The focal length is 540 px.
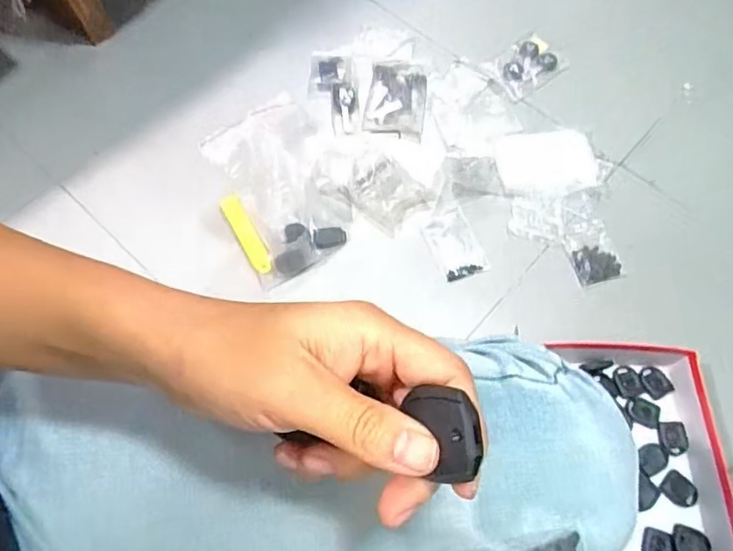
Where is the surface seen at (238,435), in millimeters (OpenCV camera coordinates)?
(-61, 77, 258)

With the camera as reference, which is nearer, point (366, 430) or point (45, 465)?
point (366, 430)

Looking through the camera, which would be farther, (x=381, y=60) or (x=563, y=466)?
(x=381, y=60)

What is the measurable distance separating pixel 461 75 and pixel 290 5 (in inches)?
14.78

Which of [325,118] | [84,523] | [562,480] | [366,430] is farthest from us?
[325,118]

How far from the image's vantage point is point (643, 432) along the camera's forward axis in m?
0.640

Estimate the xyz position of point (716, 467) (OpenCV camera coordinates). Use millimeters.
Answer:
(408, 223, 627)

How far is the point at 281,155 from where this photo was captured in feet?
2.113

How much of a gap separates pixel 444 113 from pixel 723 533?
0.641m

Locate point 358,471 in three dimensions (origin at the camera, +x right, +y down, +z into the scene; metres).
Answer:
(-0.003, 0.072, 0.197)

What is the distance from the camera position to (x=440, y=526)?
0.234m

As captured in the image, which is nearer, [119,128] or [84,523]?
[84,523]

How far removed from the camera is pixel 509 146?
31.44 inches

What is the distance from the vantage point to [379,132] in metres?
0.818

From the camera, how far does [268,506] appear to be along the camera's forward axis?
243mm

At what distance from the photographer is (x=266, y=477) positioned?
244 mm

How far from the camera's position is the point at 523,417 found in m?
0.247

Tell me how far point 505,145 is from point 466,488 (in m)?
0.698

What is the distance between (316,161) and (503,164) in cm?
27.0

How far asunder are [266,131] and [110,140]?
359mm

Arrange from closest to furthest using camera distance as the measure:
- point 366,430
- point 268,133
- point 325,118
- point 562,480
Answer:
point 366,430
point 562,480
point 268,133
point 325,118

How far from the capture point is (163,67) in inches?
34.69

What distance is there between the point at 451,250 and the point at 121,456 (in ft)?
1.821
